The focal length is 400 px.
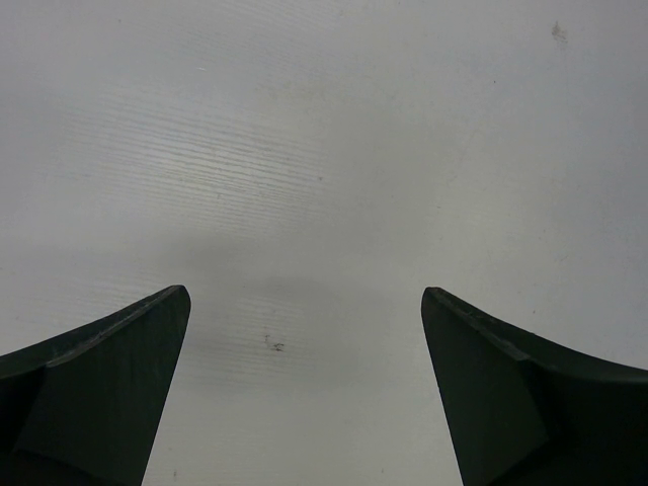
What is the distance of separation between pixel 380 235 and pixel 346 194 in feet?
0.14

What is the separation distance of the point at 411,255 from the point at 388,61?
0.494 feet

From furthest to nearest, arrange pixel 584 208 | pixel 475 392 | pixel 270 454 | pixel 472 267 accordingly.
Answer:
pixel 584 208
pixel 472 267
pixel 270 454
pixel 475 392

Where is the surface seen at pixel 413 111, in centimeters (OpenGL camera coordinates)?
(7.3, 10.7, -30.8)

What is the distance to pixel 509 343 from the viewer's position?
3.50 inches

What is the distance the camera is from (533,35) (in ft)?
1.08

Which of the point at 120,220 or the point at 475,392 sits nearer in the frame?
the point at 475,392

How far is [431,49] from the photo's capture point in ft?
1.01

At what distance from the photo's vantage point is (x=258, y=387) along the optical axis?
0.29m

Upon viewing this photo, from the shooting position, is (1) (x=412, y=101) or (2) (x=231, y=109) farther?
(1) (x=412, y=101)

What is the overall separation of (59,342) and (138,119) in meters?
0.21

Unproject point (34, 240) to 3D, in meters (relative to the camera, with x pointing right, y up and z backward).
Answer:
(-0.182, 0.006, -0.250)

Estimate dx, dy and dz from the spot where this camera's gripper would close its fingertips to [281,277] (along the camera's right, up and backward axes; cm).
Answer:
(-2.2, -0.4, -14.2)

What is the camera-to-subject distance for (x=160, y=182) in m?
0.27

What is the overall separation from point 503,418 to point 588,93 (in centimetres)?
37.4

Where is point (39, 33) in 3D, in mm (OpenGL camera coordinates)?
(-173, 133, -242)

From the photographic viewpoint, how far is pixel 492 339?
92 mm

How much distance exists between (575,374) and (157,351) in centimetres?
11.0

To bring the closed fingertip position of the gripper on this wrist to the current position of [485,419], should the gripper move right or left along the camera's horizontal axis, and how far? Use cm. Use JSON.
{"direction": "right", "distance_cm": 4.5}

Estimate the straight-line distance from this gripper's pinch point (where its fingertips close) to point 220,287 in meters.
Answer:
0.15

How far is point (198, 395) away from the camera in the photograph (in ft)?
0.93

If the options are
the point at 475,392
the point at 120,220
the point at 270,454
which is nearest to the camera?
the point at 475,392

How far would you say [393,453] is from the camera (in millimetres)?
327

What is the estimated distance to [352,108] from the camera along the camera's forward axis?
29.5 centimetres

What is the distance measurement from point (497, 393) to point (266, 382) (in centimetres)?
23.1

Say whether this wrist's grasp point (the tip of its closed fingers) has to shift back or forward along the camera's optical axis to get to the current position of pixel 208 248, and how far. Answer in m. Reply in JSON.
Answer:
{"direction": "forward", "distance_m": 0.127}

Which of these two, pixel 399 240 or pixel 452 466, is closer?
pixel 399 240
